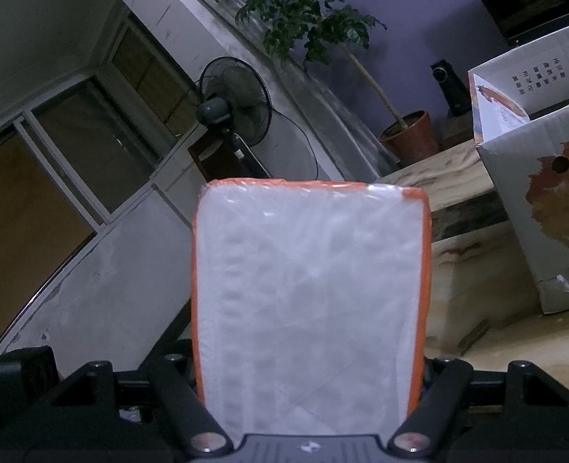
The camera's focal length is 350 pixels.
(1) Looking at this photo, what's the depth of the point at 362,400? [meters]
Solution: 0.08
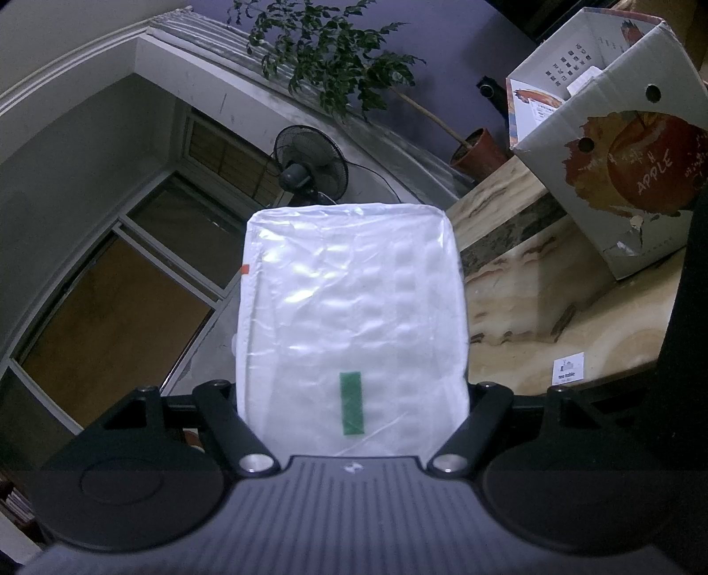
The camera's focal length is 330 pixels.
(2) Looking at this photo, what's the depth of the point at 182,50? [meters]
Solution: 1.42
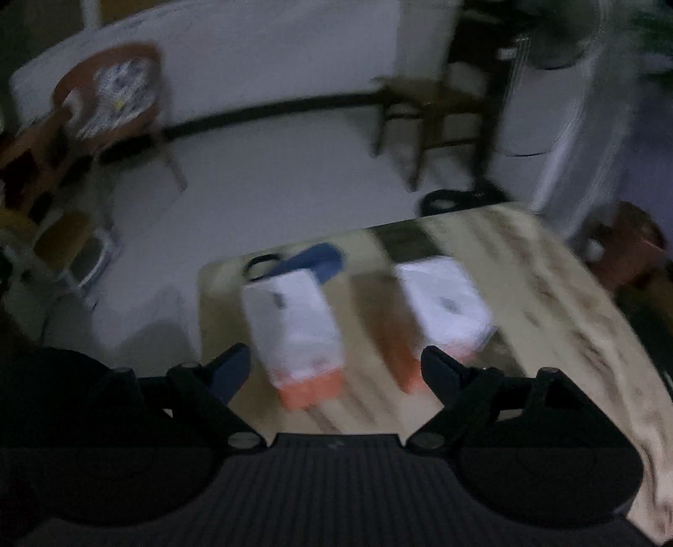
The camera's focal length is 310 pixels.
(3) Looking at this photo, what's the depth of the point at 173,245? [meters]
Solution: 1.13
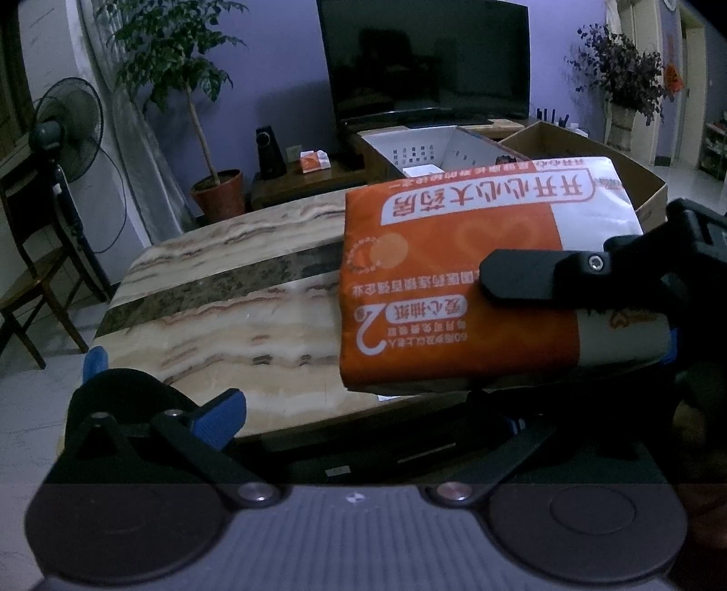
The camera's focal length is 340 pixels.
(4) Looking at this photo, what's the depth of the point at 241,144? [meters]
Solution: 1.53
